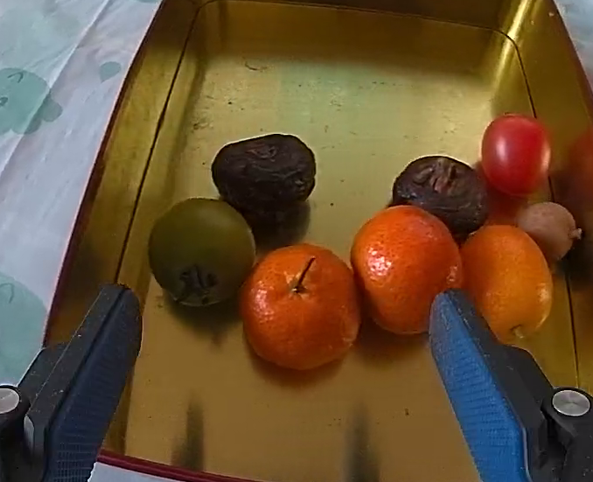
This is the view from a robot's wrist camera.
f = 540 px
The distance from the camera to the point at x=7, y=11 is 26 centimetres.
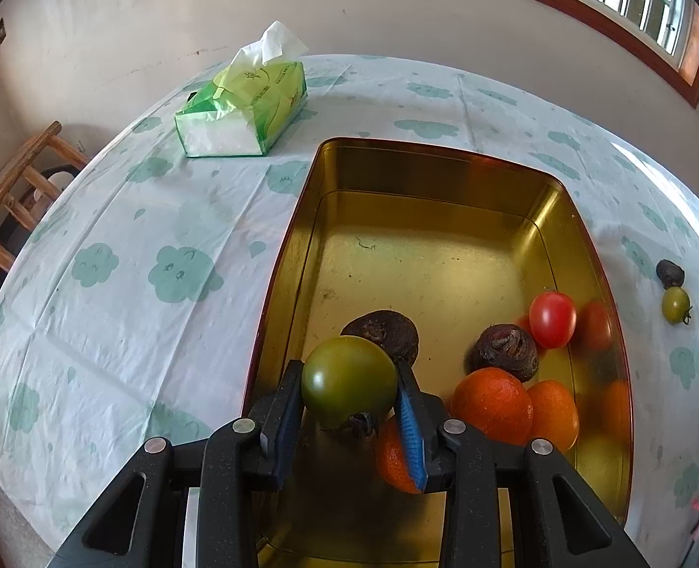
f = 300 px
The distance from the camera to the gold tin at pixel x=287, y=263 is 14 centimetres.
